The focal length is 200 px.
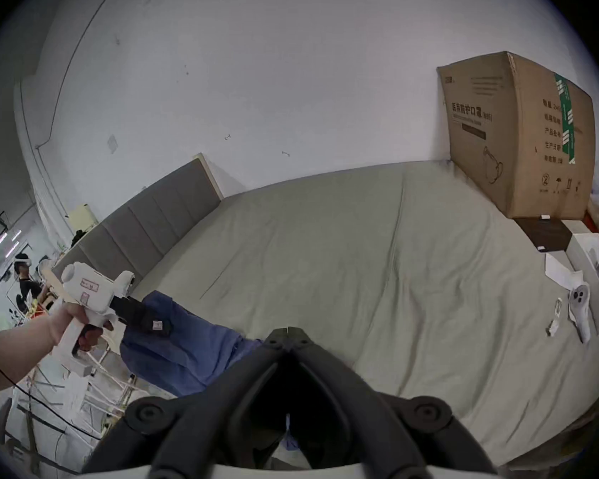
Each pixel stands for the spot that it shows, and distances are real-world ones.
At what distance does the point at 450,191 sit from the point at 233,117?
47.05 inches

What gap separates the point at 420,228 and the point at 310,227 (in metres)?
0.35

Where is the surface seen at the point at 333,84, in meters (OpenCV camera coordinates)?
(0.186, -0.784, 0.820)

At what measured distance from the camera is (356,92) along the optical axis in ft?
2.70

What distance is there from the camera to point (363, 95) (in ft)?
2.70

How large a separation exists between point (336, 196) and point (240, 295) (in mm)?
553

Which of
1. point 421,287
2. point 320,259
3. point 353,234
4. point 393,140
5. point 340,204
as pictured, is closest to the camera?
point 421,287

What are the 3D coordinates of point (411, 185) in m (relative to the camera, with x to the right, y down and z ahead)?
(0.453, -0.219, 0.722)

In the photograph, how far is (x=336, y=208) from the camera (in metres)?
0.74

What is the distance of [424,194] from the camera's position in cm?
64.1

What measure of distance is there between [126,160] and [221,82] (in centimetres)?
137.8

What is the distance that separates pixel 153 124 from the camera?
114.3cm

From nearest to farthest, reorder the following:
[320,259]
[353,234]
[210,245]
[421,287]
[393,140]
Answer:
[421,287] → [320,259] → [353,234] → [210,245] → [393,140]

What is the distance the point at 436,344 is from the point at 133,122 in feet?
7.28

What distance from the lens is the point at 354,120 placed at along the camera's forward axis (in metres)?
0.92

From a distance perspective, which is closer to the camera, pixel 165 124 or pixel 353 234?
pixel 353 234

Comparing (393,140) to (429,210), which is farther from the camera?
(393,140)

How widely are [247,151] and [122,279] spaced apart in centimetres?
110.1

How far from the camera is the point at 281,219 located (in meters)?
0.80

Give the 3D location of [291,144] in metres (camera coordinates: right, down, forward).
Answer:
(-0.041, -0.550, 1.088)

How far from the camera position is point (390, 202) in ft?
2.17

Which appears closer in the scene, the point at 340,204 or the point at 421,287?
the point at 421,287

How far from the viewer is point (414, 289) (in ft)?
1.21
